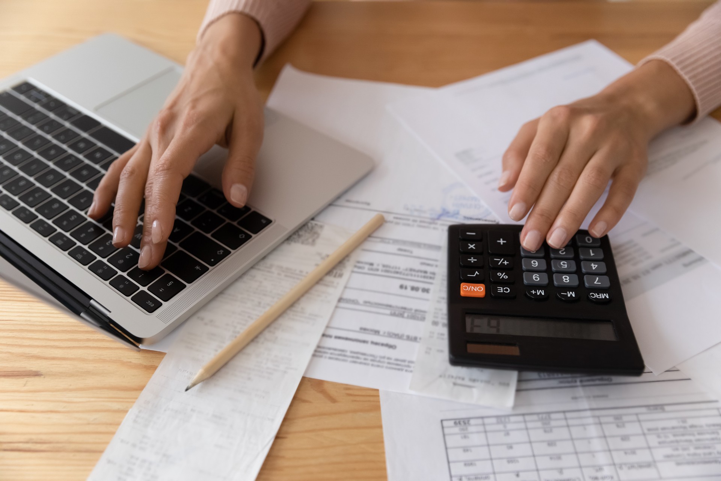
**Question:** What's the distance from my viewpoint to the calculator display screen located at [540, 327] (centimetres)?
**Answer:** 43.1 cm

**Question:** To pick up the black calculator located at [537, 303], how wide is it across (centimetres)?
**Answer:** 14.1 cm

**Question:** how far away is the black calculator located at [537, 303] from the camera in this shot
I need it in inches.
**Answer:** 17.4 in

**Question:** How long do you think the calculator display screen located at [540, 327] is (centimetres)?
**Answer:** 10.3 cm

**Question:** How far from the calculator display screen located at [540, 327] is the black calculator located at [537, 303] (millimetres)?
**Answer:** 19 mm

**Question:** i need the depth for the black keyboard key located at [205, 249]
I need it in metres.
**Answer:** 0.488 m

